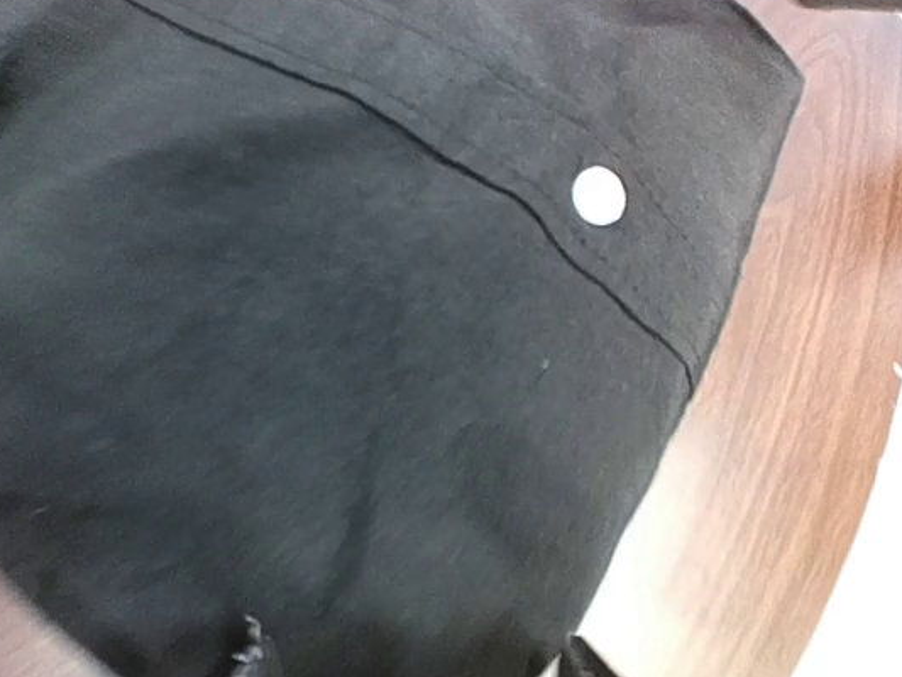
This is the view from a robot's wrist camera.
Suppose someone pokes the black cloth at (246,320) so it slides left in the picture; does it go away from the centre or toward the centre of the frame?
Away from the centre.
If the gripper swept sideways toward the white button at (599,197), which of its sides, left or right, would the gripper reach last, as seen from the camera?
Right.
